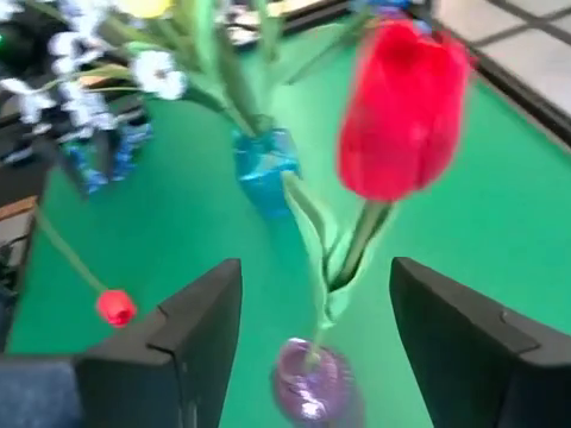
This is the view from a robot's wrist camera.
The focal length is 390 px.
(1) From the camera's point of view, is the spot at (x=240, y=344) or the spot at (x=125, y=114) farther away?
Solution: The spot at (x=125, y=114).
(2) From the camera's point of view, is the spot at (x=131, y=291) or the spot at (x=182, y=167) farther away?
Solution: The spot at (x=182, y=167).
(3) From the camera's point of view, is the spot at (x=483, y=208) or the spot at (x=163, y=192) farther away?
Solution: The spot at (x=163, y=192).
